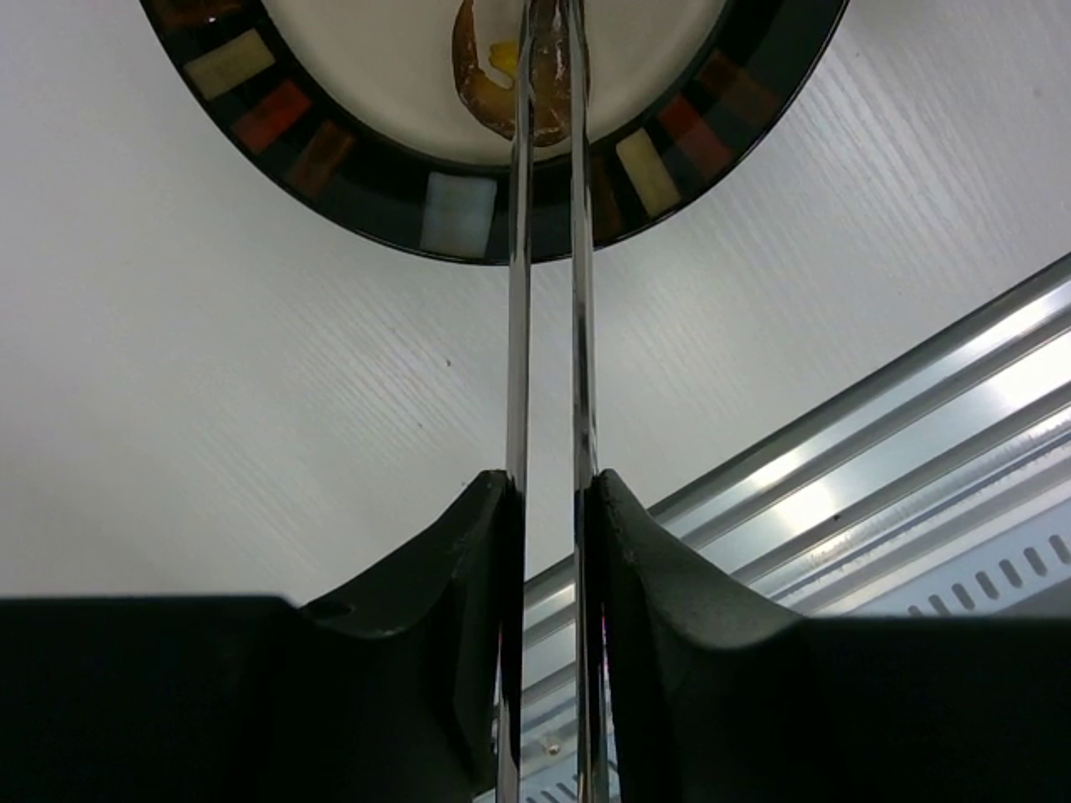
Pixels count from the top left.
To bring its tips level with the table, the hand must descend 12.2 cm.
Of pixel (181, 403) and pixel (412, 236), pixel (181, 403) is lower.
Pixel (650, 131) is 1.7 cm above the table.
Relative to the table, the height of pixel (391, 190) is 2.2 cm.
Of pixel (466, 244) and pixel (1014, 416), pixel (466, 244) is higher.
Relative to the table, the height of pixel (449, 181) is 1.8 cm.
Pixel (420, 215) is 2.4 cm above the table.
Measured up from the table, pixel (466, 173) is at 1.6 cm.
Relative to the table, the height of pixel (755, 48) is 2.1 cm.
